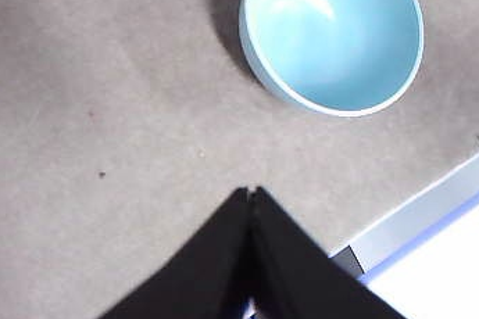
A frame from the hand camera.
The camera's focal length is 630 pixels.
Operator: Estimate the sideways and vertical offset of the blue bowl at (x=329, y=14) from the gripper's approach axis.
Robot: right by 5.4 centimeters; down by 3.6 centimeters
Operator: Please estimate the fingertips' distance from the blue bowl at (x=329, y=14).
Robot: roughly 32.0 centimeters
